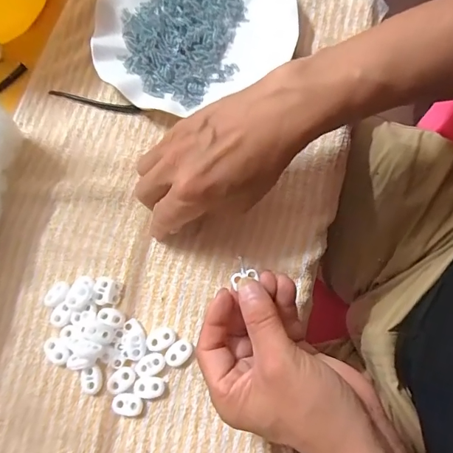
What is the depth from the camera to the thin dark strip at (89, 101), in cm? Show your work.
Edge pixels: (49, 94), (141, 112)
True span parallel to the image plane ≈ 8.7 cm
Apparent span = sqrt((141 - 49)^2 + (112 - 94)^2) = 94 px
Focal length ≈ 410 px
Distance = focal length * true span / apparent span = 410 * 8.7 / 94 = 37.9 cm
